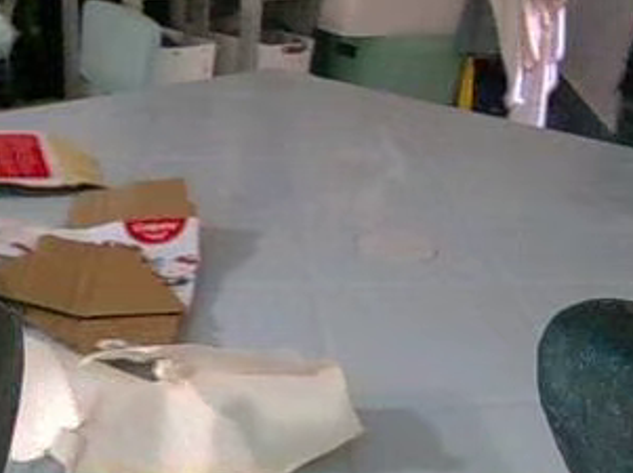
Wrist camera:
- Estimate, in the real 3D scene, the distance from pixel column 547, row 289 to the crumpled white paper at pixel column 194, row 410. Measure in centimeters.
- 25.1 centimeters
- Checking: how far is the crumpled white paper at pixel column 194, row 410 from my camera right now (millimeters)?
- 301 millimeters
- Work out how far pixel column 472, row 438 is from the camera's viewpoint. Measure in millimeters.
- 336 millimeters
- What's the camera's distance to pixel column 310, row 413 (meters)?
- 0.312 meters
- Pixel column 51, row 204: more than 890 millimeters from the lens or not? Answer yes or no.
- No
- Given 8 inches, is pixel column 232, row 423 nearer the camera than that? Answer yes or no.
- No
